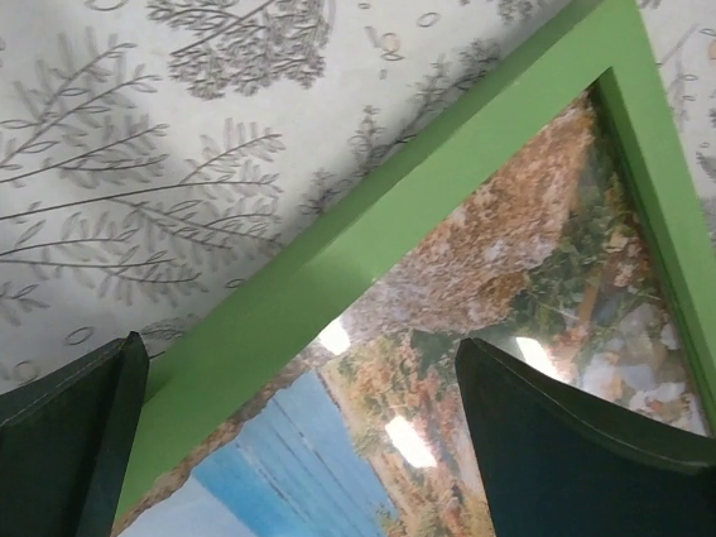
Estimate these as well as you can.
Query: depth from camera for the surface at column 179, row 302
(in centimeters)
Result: It's about 15.8 cm away.
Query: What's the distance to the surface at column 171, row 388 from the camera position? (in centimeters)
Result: Roughly 14.3 cm from the viewpoint.
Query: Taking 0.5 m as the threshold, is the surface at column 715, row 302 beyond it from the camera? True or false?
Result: False
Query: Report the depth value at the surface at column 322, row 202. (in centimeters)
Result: About 17.4 cm.
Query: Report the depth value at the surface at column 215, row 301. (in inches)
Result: The depth is 6.4 in.
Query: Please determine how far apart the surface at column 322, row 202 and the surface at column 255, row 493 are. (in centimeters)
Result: Roughly 10.0 cm in a straight line.
